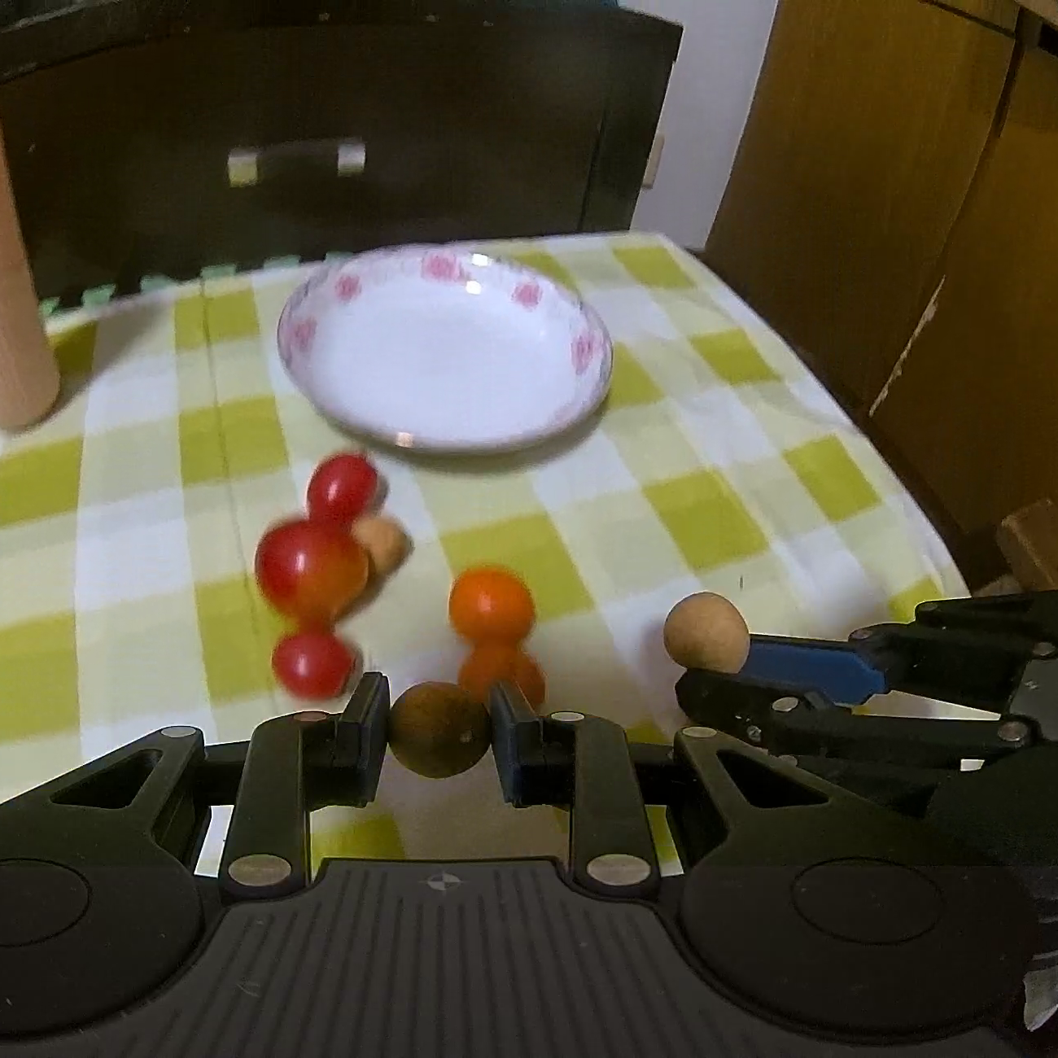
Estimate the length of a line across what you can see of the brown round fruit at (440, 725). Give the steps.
Actual span ≈ 2.4 cm
Edge pixels: (440, 682), (440, 779)
Apparent span = 779 - 682 = 97 px
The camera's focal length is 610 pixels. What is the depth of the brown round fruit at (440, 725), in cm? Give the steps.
Depth = focal length × actual span / apparent span = 610 × 2.4 / 97 = 15.1 cm
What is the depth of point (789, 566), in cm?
28.5
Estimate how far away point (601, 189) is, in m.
0.413
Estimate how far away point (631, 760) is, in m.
0.090
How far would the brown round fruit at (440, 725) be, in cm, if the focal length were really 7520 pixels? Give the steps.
Depth = focal length × actual span / apparent span = 7520 × 2.4 / 97 = 186.1 cm
